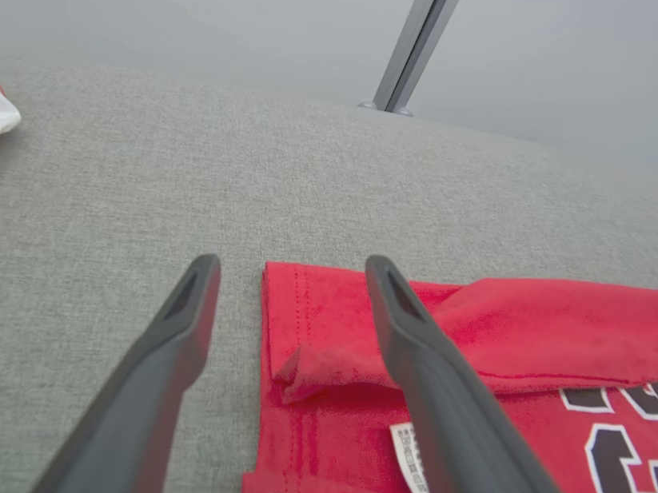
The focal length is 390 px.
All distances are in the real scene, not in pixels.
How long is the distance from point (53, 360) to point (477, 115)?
0.754 m

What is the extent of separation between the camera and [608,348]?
0.660 ft

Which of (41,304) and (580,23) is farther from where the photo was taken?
(580,23)

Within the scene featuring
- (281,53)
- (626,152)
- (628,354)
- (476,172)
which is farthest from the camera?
(626,152)

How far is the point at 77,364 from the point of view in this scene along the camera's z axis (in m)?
0.140

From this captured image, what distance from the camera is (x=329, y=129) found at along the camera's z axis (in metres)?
0.316

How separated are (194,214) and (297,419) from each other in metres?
0.116

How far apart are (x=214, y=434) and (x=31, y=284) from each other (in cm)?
9.8

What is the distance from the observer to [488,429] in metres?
0.063

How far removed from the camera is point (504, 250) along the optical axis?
0.257m

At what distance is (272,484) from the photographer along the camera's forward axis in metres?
0.126

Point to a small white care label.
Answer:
(413, 468)

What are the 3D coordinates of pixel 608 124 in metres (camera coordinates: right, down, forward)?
(0.537, -0.236, 0.773)

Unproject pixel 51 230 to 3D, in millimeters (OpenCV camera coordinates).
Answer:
(-128, -7, 173)

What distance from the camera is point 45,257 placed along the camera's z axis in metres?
0.163

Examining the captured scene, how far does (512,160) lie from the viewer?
0.369m

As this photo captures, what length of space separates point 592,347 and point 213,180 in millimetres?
219

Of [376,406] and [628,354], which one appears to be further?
[628,354]
